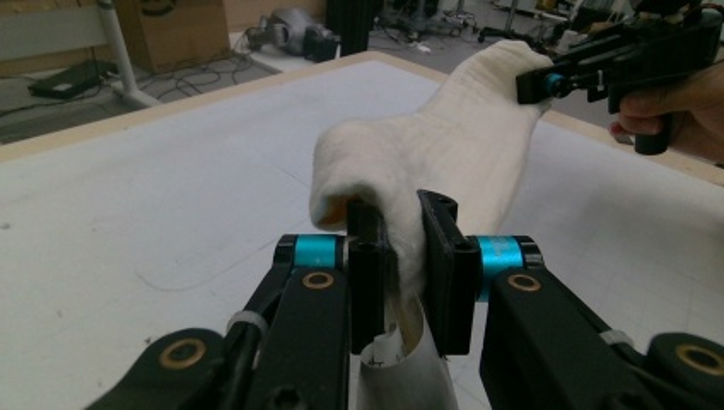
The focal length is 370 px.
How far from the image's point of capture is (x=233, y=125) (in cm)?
40.0

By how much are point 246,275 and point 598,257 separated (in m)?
0.265

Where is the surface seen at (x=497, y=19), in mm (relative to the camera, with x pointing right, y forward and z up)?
(1419, 3862, 1945)

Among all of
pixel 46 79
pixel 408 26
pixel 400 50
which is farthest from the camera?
pixel 408 26

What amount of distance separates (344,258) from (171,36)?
8.014 ft

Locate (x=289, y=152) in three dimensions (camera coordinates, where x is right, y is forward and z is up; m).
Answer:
(-0.072, 0.367, 0.052)

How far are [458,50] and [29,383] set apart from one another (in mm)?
3399

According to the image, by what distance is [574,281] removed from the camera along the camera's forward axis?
26.7 centimetres

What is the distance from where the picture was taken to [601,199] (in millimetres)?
355

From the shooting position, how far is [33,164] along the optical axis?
0.316m

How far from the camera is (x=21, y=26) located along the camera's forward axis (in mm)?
1368

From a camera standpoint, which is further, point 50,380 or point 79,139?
point 79,139

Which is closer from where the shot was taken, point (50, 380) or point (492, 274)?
point (492, 274)

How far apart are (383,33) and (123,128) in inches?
129.55

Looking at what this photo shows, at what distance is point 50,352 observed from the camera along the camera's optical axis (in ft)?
0.632

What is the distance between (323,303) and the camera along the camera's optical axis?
0.214 feet

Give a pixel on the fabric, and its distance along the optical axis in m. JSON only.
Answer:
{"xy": [461, 146], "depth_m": 0.209}

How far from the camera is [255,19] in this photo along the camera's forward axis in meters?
2.748
